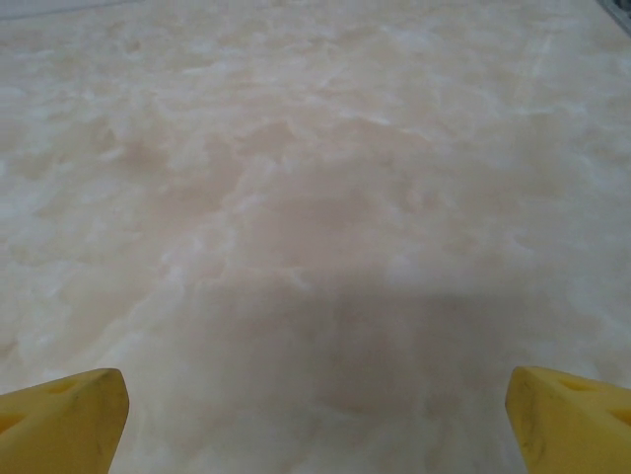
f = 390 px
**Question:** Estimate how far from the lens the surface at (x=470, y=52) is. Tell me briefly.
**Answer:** Roughly 27.5cm.

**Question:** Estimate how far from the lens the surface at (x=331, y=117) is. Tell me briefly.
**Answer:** Roughly 25.2cm.

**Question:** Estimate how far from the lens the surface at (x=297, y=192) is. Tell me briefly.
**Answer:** Roughly 22.1cm.

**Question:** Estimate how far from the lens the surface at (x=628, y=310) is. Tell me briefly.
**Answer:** Roughly 16.5cm.

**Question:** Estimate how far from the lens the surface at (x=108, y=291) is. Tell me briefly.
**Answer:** Roughly 19.8cm.

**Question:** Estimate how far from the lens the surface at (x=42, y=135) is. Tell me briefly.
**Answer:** Roughly 27.4cm.

